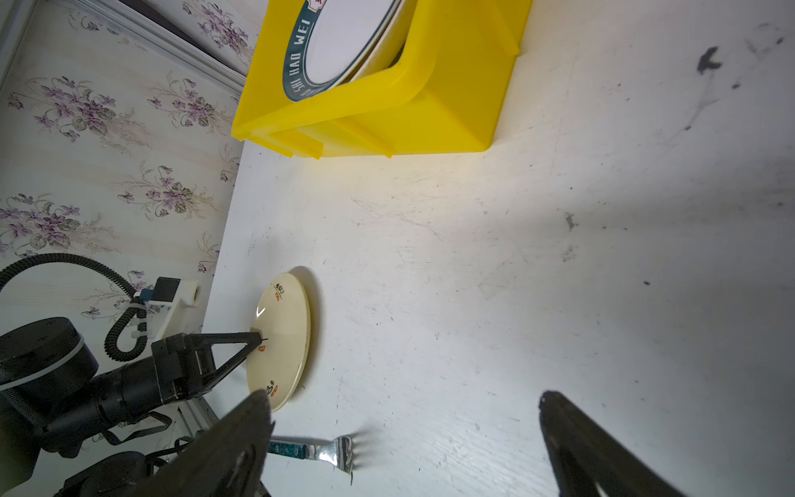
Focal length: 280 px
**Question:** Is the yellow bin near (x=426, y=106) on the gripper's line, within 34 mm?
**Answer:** No

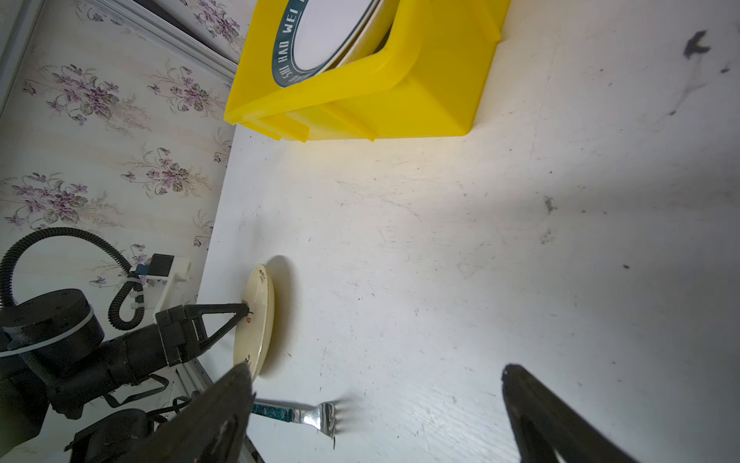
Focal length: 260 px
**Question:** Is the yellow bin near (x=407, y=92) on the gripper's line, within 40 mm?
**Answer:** No

